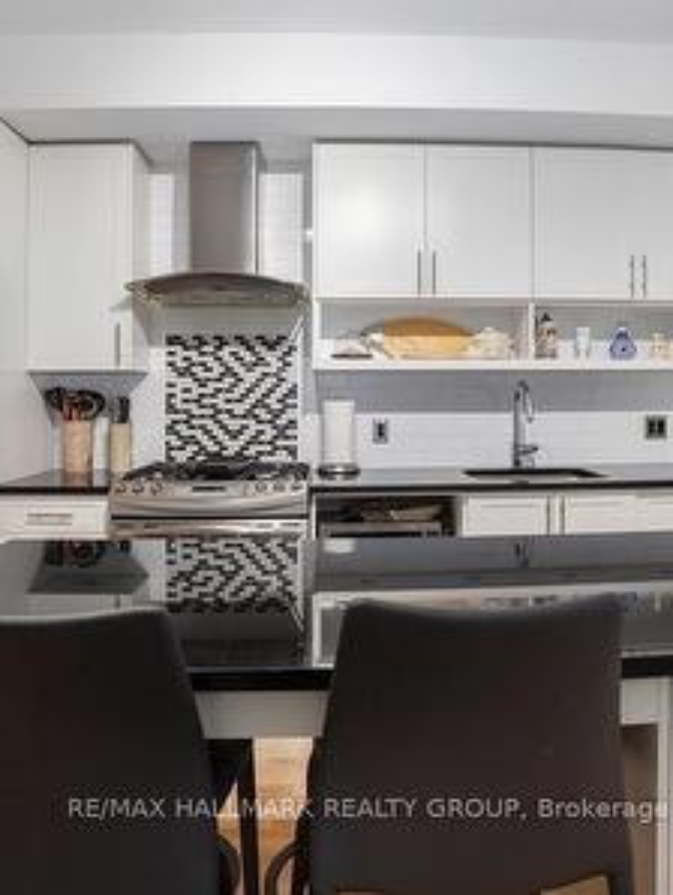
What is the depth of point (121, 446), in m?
3.64
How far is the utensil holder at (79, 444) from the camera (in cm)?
360.0
